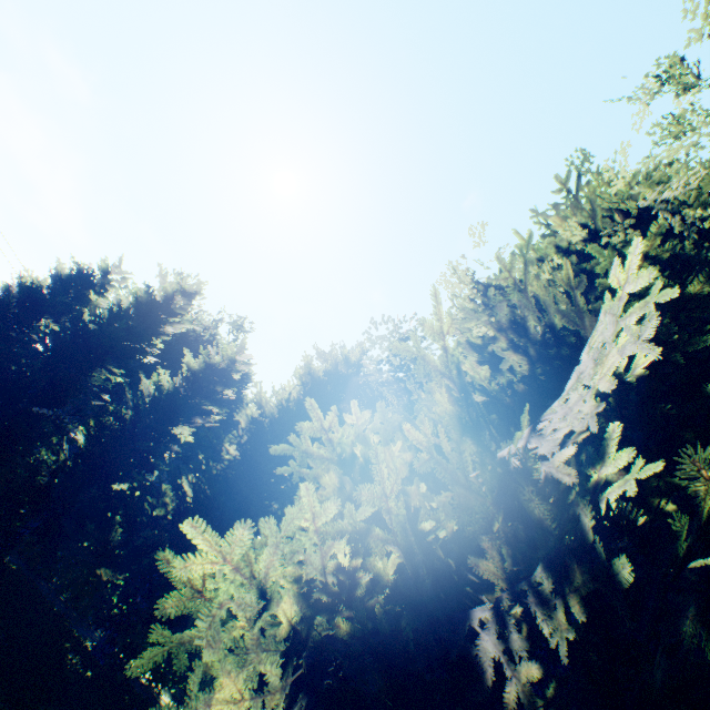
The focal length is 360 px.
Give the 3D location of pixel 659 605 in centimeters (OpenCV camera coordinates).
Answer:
(212, 174, 247)

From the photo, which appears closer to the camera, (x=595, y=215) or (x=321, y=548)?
(x=321, y=548)

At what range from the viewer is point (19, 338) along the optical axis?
57.1 feet

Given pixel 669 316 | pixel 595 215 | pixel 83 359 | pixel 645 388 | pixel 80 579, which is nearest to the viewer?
pixel 645 388

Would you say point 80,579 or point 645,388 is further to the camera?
point 80,579

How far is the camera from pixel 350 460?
646cm

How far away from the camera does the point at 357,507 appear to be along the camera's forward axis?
6.08 meters

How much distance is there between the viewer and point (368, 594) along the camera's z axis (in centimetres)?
398

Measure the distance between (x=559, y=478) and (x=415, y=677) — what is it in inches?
99.6

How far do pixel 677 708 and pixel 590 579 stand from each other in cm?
166

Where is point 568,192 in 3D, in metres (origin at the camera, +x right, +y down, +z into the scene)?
(6.96, -5.29, 11.56)

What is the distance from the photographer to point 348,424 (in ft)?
23.9

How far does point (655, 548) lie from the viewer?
2.65 metres

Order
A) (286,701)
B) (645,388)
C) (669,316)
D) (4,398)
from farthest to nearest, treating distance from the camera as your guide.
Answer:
1. (4,398)
2. (669,316)
3. (645,388)
4. (286,701)

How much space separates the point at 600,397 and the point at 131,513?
13879mm

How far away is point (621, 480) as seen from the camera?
301cm

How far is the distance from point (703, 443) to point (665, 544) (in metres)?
2.23

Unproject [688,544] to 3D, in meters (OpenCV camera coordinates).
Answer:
(2.19, 1.24, 2.33)

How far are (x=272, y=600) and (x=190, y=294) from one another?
66.5 ft

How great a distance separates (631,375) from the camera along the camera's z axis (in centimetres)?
438

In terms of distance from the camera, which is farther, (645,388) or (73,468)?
(73,468)

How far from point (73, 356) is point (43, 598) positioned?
9328 mm

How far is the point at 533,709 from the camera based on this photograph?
102 inches
